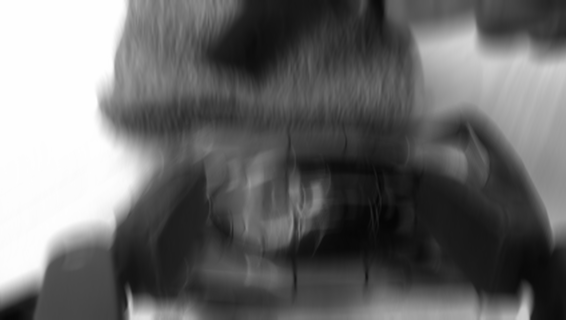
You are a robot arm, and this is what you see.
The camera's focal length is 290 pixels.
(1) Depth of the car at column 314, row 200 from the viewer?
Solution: 0.087 m
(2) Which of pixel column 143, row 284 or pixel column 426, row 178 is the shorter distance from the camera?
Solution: Pixel column 143, row 284
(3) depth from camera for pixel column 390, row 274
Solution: 0.093 m
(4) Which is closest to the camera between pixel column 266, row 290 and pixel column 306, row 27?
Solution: Pixel column 266, row 290
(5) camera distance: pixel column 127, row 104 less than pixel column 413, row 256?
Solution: Nope
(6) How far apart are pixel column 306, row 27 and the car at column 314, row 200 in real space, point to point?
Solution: 0.063 m
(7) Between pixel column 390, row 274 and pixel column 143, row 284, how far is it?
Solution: 0.072 m
